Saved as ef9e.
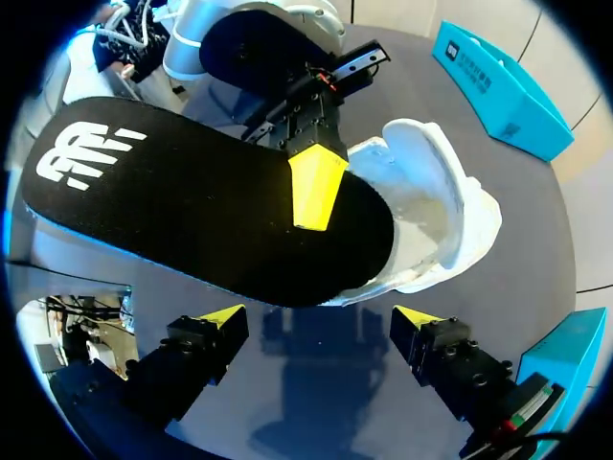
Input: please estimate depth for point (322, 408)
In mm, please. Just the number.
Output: 171
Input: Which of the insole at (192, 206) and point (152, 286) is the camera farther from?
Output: point (152, 286)
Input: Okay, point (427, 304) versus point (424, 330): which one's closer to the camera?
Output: point (424, 330)
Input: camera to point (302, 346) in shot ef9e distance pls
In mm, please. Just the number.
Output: 193
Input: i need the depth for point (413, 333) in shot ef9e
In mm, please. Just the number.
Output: 77
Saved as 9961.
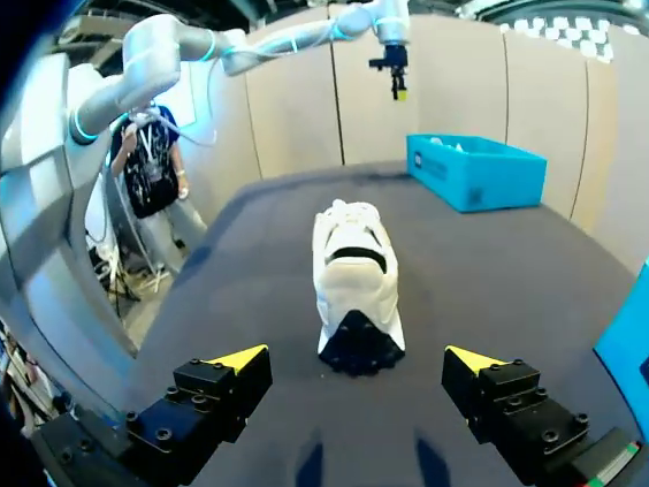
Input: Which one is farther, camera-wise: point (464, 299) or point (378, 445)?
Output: point (464, 299)
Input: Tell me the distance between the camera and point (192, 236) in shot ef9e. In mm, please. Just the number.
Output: 62
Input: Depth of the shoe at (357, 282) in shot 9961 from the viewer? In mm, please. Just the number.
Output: 187
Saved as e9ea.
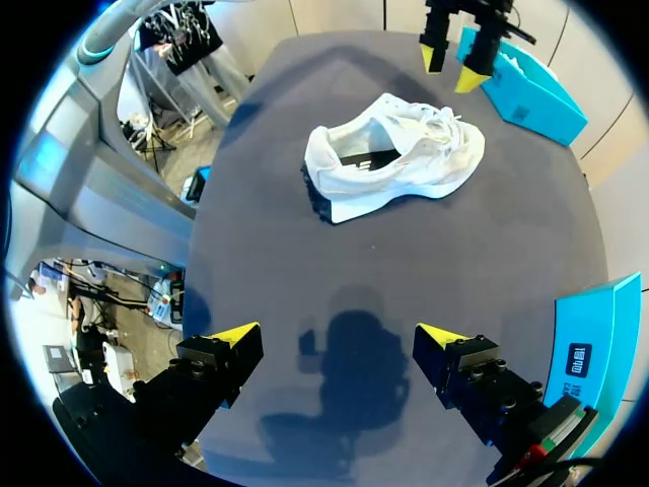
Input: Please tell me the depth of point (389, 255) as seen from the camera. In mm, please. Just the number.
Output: 272
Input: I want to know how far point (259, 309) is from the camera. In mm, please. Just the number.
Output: 272
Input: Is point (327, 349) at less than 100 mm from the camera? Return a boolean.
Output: False
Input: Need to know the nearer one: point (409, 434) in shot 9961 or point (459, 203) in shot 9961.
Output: point (409, 434) in shot 9961
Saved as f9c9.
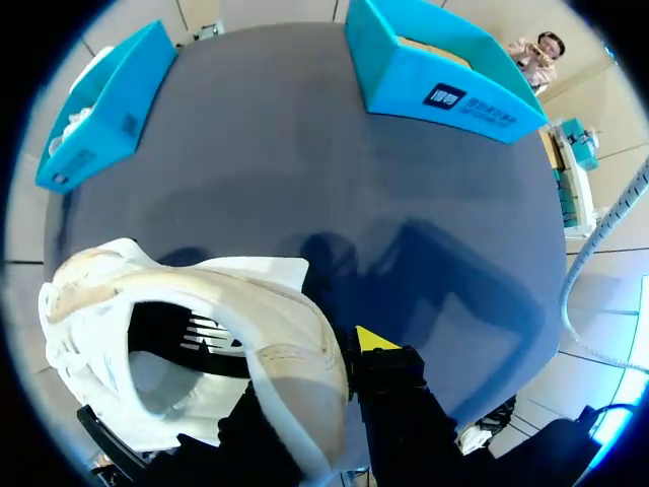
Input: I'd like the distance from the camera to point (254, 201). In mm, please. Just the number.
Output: 249
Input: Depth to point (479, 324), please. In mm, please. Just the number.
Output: 299
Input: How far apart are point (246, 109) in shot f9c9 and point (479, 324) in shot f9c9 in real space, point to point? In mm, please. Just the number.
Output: 519
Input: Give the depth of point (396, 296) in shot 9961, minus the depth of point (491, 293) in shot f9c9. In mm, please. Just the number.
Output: -88
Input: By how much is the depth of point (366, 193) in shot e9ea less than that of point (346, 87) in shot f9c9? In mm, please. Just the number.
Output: 38
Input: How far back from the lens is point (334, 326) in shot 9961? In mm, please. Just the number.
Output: 205
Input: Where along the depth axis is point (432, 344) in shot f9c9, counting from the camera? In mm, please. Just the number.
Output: 282
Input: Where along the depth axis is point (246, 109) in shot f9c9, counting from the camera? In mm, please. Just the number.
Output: 251
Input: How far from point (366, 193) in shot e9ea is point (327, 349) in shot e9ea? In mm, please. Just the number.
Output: 198
